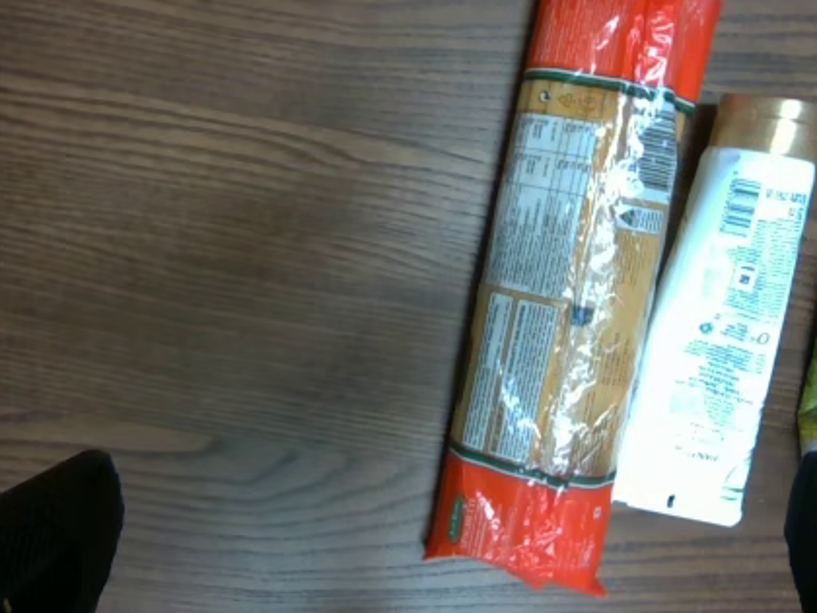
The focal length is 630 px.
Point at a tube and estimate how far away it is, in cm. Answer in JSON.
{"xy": [722, 294], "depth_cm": 29.6}
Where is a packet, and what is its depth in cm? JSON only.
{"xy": [623, 32], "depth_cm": 27.7}
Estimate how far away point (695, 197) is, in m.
0.30
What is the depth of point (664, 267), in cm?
31.8
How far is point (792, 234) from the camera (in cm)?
28.4
